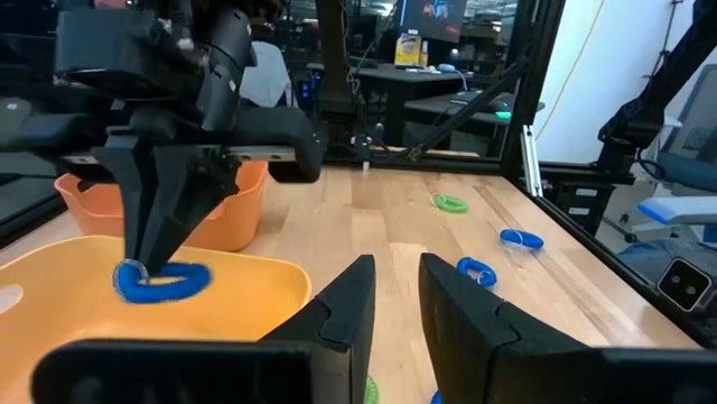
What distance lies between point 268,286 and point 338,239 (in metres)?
0.209

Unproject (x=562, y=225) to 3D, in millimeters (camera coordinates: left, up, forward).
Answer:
(-318, -31, 570)

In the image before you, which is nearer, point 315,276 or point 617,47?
point 315,276

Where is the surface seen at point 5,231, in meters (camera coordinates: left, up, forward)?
(0.404, -0.029, 0.407)

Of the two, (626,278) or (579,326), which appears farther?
(626,278)

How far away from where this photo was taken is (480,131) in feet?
3.105

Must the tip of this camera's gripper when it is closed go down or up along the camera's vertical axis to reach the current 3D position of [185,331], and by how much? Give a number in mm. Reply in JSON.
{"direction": "down", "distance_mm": 82}

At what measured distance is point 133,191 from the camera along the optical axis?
0.655ft

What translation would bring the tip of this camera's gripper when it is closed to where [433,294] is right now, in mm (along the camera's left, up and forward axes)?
(-7, -2, -22)

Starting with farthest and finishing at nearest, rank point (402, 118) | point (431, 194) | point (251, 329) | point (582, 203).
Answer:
point (402, 118) > point (582, 203) > point (431, 194) > point (251, 329)

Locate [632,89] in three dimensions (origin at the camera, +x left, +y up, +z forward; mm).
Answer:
(-2155, 925, 2854)

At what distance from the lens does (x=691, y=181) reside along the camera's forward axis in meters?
2.060

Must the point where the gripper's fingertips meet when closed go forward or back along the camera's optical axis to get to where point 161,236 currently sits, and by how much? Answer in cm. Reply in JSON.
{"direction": "forward", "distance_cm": 8.6}

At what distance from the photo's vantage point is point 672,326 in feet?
1.189

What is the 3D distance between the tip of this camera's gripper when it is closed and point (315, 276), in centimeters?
29.4

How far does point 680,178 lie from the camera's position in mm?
2134

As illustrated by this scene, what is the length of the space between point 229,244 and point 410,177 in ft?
1.372

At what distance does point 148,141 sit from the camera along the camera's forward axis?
0.207m

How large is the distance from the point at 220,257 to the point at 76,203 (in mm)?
208

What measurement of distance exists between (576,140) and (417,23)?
1949 mm

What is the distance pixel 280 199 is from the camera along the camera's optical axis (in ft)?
1.893

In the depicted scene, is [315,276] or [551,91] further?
[551,91]

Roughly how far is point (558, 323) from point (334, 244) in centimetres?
26.0

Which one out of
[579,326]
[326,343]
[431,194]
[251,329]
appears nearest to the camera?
[326,343]

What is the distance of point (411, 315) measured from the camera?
1.134 ft

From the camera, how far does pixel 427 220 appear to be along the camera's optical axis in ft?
1.797

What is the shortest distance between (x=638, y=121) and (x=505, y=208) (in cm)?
36.9
